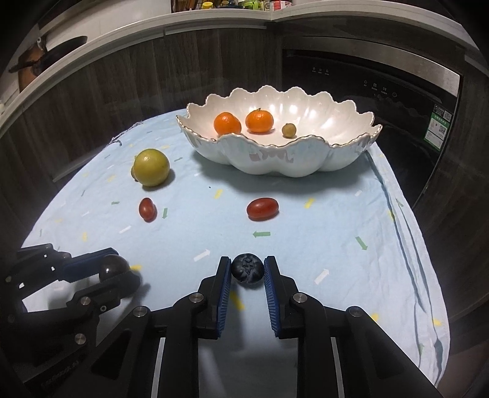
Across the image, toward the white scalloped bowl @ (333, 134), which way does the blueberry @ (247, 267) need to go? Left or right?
Right.
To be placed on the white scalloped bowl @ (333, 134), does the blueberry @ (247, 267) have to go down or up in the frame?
Up.
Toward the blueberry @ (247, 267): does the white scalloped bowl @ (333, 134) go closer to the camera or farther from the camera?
Closer.
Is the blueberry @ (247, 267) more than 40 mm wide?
No.
